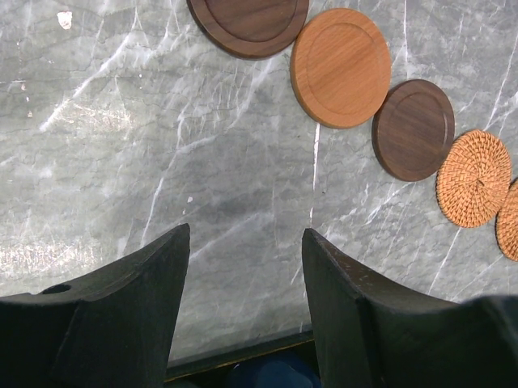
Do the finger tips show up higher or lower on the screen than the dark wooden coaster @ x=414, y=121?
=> lower
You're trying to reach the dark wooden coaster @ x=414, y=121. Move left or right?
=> right
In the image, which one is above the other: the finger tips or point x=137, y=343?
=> the finger tips
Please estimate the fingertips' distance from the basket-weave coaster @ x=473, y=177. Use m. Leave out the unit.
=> 0.279
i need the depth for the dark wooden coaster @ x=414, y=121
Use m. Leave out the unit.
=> 0.279
